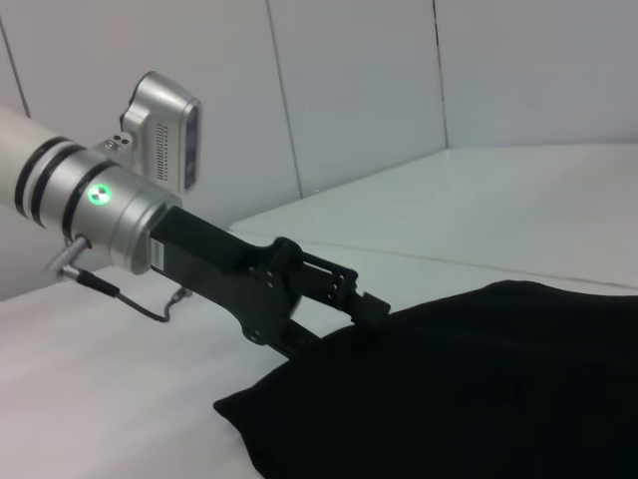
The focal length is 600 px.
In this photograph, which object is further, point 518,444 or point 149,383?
point 149,383

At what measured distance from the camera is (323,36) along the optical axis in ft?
3.54

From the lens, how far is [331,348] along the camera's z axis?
1.443ft

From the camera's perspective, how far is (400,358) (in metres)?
0.42

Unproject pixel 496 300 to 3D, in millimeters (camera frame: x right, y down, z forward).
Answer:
(137, 48, 483)

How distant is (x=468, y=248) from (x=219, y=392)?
0.33 m

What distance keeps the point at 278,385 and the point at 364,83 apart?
2.768 ft

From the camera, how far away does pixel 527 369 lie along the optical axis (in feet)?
1.24

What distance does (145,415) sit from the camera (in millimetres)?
425

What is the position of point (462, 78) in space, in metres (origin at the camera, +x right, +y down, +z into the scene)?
(0.279, -0.332, 1.240)

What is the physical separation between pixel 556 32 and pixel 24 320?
959 mm

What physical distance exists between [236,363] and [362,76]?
79.6cm

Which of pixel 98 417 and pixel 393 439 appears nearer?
pixel 393 439

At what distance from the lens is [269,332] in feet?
1.32

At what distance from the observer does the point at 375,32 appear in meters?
1.15

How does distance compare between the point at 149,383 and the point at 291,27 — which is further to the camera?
the point at 291,27

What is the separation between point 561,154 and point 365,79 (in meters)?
0.38

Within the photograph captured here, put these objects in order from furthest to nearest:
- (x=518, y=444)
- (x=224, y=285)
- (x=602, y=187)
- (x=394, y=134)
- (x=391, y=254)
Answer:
(x=394, y=134) > (x=602, y=187) > (x=391, y=254) > (x=224, y=285) > (x=518, y=444)

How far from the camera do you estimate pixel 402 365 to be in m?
0.41

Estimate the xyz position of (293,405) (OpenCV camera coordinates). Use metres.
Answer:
(-0.020, 0.107, 0.391)

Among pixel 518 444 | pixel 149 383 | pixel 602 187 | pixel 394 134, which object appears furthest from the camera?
pixel 394 134

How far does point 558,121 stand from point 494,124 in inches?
5.21

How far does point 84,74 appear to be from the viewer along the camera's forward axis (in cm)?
85.0
